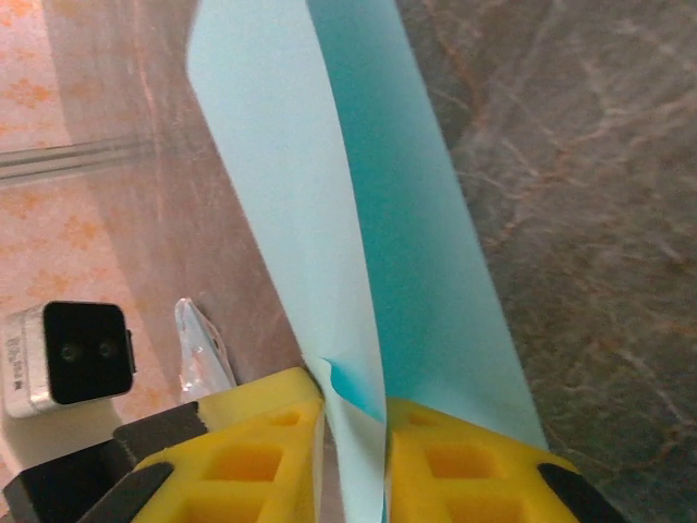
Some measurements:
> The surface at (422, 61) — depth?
Roughly 0.078 meters from the viewpoint.
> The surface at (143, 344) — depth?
Roughly 0.633 meters from the viewpoint.
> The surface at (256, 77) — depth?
Roughly 0.128 meters from the viewpoint.
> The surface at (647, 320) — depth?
Roughly 0.060 meters from the viewpoint.
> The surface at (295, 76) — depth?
Roughly 0.111 meters from the viewpoint.
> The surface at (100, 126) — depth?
Roughly 0.386 meters from the viewpoint.
